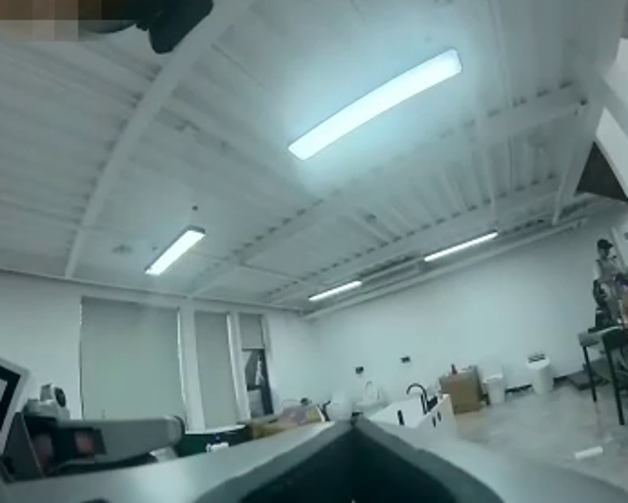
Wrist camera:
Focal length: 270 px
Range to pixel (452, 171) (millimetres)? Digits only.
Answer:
2638
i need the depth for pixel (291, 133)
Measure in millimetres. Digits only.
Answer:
2024
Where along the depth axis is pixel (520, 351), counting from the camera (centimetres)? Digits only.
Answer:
339.4
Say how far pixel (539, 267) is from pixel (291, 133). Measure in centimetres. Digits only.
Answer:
423.4
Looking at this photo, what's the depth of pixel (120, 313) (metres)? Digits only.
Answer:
3.526
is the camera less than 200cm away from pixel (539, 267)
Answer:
no
